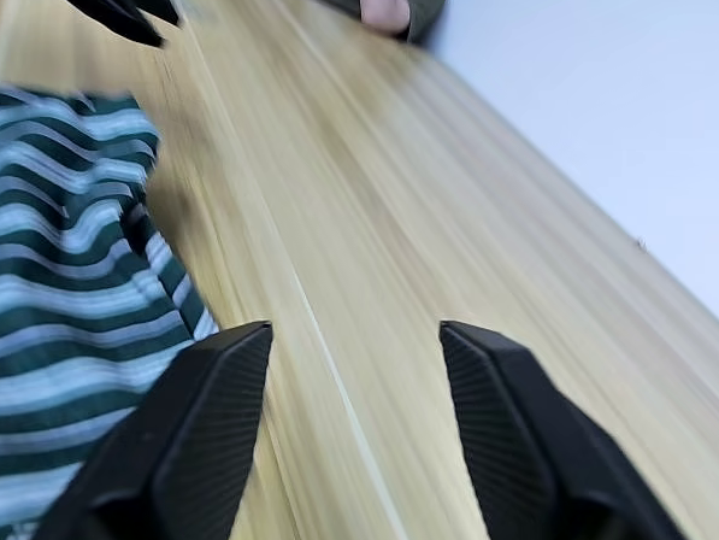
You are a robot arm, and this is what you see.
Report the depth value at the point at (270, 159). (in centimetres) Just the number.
33.9
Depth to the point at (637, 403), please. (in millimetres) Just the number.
313
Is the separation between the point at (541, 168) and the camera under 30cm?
no
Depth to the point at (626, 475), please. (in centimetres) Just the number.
5.2
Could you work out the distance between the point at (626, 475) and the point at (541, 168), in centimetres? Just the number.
73.4
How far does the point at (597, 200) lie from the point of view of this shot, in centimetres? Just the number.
64.1
